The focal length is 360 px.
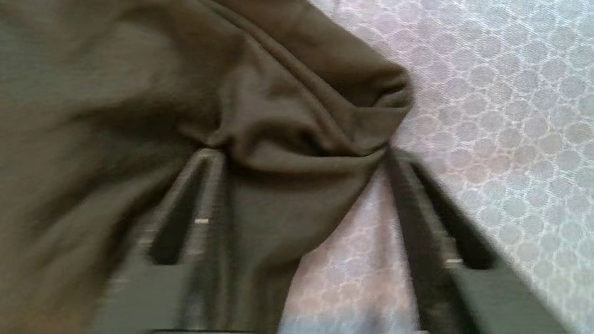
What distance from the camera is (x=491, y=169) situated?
4.71 inches

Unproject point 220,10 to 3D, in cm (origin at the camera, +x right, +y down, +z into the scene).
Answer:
(-2.0, -4.1, 9.2)

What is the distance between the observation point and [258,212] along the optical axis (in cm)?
9.9

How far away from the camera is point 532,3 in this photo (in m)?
0.110

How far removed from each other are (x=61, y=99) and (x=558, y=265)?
0.523ft

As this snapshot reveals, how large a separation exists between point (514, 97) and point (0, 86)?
0.152m

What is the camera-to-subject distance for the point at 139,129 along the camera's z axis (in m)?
0.094

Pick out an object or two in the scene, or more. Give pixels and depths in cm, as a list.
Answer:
- garment (88,68): 9.1 cm

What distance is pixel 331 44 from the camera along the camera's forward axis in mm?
94

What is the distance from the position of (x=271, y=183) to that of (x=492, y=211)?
0.248 ft

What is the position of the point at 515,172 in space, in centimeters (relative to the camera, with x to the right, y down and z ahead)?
(7.1, 0.2, 11.9)

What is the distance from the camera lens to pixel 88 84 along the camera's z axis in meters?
0.090

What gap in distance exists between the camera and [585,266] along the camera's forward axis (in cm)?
12.0

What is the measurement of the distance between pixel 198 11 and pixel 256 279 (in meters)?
0.073

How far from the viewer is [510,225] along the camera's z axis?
0.397ft
